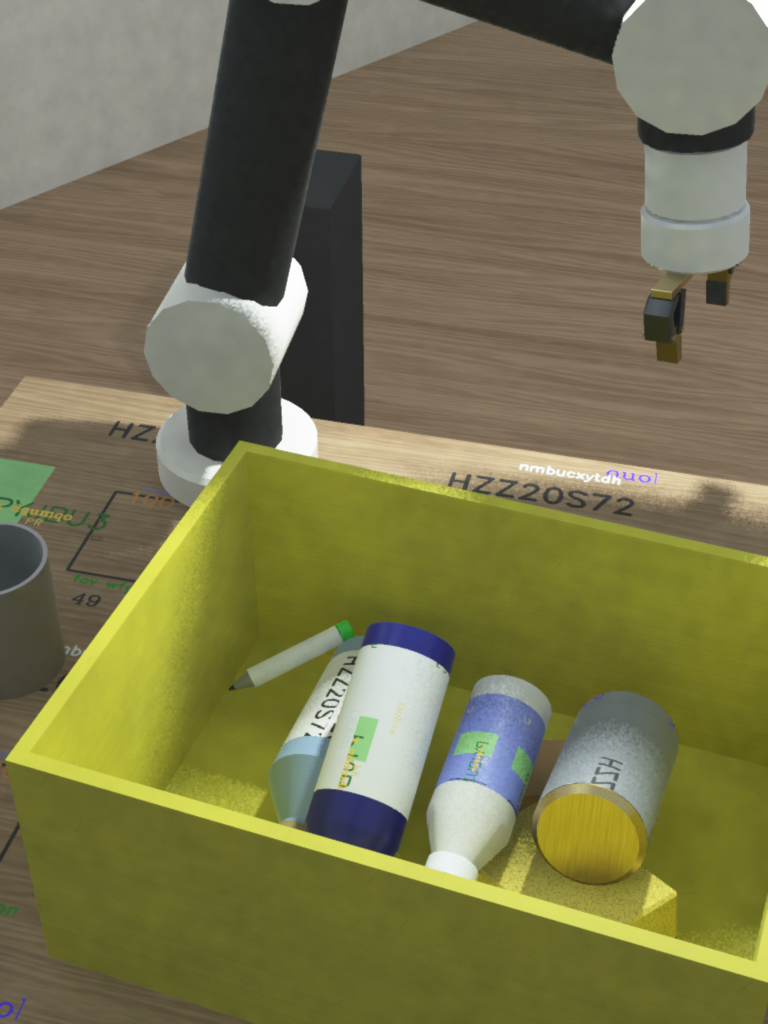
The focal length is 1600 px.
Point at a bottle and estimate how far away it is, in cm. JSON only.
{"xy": [486, 774], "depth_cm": 92.2}
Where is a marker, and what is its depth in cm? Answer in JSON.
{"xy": [294, 656], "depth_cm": 105.8}
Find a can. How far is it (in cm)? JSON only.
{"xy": [606, 789], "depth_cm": 88.3}
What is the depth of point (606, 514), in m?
1.264
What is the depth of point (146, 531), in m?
1.249
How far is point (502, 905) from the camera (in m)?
0.763
